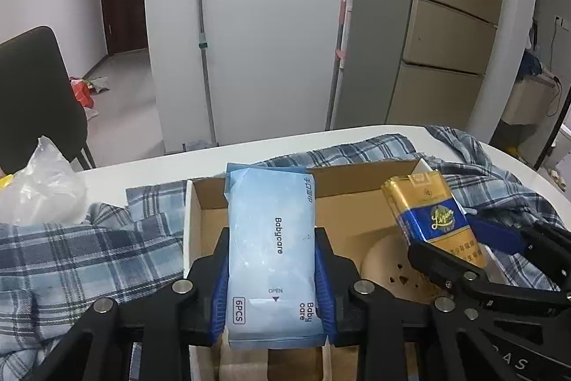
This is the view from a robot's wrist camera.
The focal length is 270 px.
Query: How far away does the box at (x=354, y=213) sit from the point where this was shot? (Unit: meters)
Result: Its depth is about 0.253 m.
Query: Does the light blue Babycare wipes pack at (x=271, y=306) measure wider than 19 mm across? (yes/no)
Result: Yes
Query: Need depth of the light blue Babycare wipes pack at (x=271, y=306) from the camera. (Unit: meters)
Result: 0.090 m, roughly.
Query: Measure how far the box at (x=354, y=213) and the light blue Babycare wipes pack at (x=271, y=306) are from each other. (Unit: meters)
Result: Roughly 0.182 m.
